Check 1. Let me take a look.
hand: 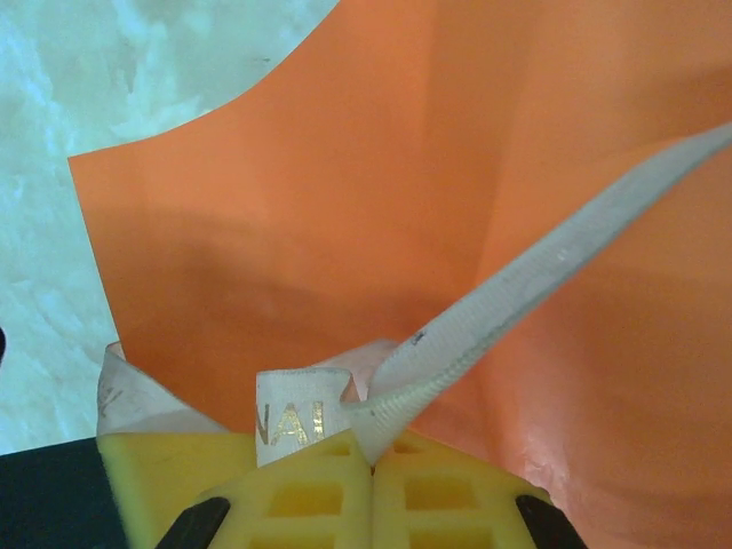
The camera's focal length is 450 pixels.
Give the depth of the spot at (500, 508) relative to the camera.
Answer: 0.061 m
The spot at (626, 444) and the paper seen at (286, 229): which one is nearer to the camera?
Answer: the spot at (626, 444)
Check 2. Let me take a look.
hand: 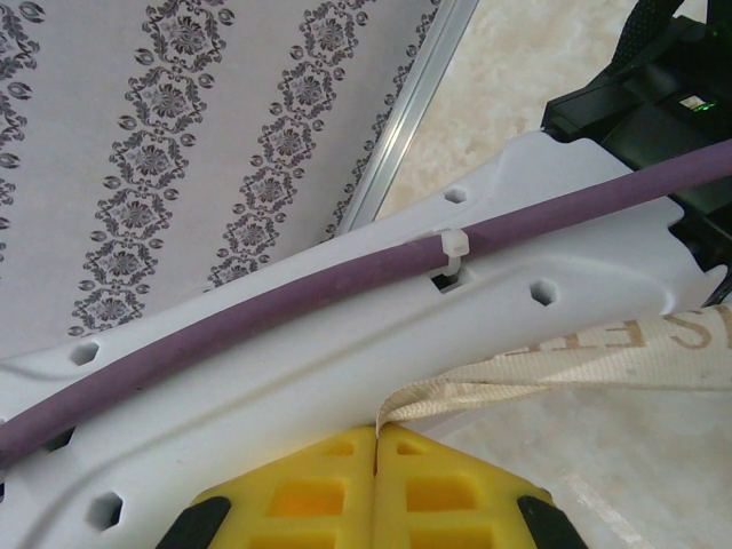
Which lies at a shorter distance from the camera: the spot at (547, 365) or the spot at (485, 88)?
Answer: the spot at (547, 365)
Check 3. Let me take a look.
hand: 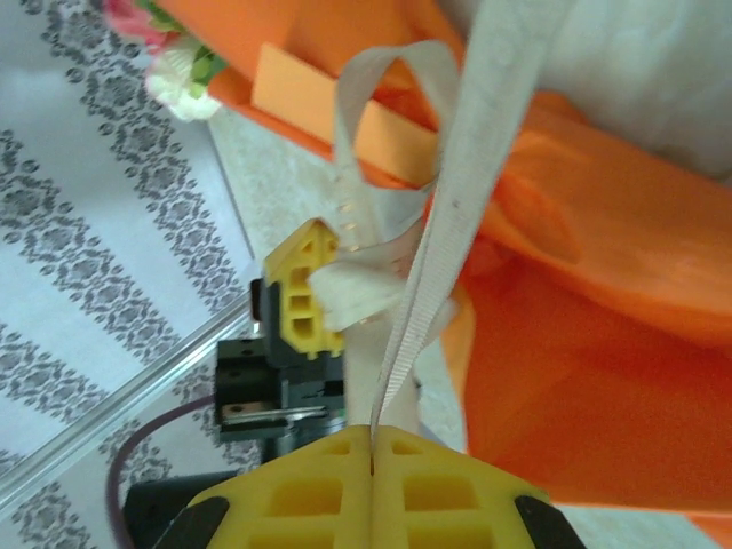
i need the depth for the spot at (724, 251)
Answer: 0.129 m
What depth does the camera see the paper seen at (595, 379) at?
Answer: 0.178 m
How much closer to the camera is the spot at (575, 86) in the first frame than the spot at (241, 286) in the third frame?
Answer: 0.677 m
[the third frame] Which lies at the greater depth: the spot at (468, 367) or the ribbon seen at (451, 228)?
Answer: the spot at (468, 367)
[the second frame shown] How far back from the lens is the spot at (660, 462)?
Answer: 0.279 m
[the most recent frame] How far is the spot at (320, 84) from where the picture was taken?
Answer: 0.176 m
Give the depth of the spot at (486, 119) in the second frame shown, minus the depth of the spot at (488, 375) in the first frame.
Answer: 0.252 m
